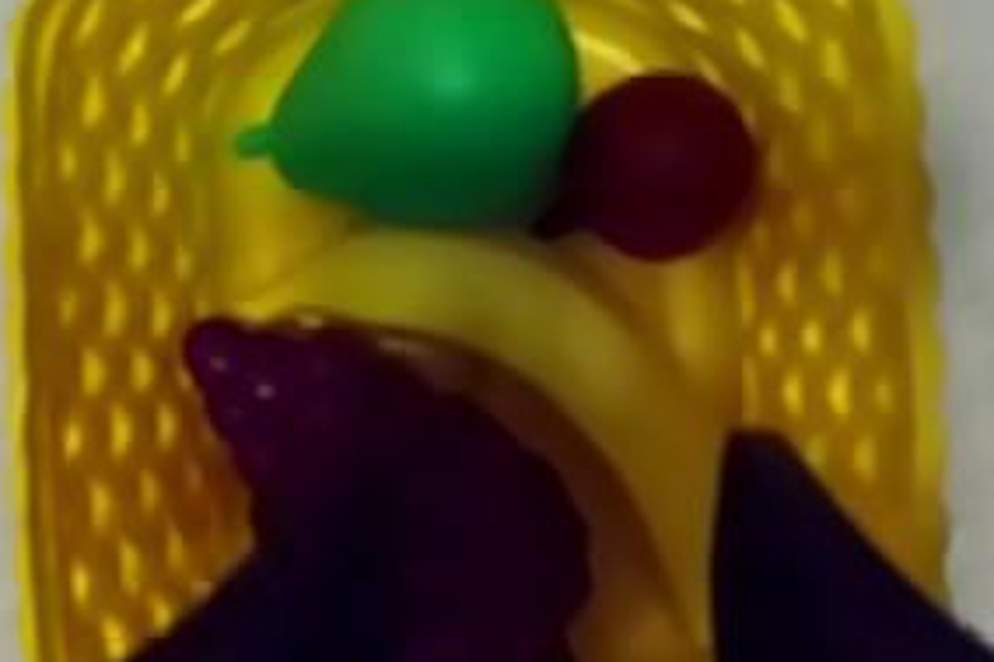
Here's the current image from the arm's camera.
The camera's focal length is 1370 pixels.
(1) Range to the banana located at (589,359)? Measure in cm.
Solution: 32 cm.
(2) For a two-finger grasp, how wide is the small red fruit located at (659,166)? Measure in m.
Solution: 0.05 m.
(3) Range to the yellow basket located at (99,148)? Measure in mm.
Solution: 278 mm.
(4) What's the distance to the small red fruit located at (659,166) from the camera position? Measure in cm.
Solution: 32 cm.
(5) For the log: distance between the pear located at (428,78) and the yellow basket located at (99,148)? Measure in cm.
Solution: 7 cm.
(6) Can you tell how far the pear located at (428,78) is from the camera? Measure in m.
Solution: 0.30 m.
